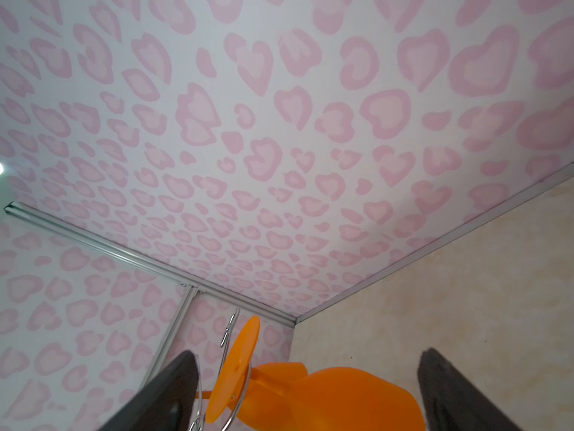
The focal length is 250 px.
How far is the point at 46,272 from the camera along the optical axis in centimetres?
77.8

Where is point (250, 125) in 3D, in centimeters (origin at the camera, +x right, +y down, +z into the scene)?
(-6.0, -14.3, 44.1)

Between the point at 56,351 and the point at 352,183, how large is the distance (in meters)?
0.863

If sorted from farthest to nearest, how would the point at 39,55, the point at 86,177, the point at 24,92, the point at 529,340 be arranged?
the point at 86,177
the point at 24,92
the point at 39,55
the point at 529,340

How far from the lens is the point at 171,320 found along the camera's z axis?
84.4 centimetres

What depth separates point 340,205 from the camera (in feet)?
1.675

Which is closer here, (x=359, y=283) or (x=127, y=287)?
(x=359, y=283)

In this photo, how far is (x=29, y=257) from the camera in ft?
2.560

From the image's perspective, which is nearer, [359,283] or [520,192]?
[520,192]

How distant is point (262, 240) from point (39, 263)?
0.662m

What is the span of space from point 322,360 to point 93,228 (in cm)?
78.4

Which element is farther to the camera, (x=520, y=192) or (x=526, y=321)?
(x=520, y=192)

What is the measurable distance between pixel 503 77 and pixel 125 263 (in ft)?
3.364

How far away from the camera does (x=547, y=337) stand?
0.884 feet

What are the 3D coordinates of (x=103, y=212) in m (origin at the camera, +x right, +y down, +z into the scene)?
(-0.516, -0.006, 0.760)

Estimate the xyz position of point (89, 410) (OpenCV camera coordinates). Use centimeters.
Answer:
(-50.2, 46.7, 67.8)

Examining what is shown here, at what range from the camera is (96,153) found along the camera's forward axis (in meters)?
0.595

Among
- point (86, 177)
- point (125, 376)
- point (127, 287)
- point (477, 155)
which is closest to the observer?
point (477, 155)

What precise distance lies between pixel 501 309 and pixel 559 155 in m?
0.222

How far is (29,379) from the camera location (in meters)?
0.666

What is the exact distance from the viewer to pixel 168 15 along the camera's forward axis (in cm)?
35.8

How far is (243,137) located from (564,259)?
488 mm

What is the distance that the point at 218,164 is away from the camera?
1.722ft
